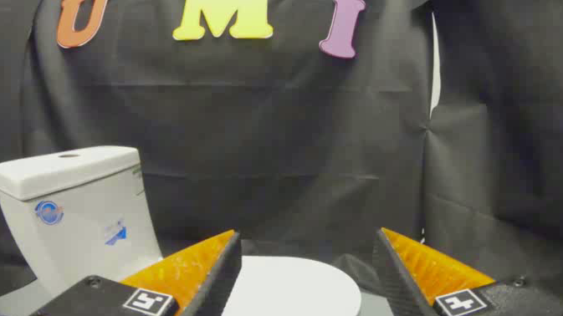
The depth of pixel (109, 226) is 447 millimetres.
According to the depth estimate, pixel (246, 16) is 864 millimetres from the camera.
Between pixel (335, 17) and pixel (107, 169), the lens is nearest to pixel (107, 169).
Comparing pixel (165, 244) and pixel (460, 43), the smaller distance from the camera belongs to pixel (460, 43).
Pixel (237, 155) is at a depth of 1068 millimetres.
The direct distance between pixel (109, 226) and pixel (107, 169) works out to 132 millimetres.
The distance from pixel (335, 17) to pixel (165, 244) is 1381 millimetres.
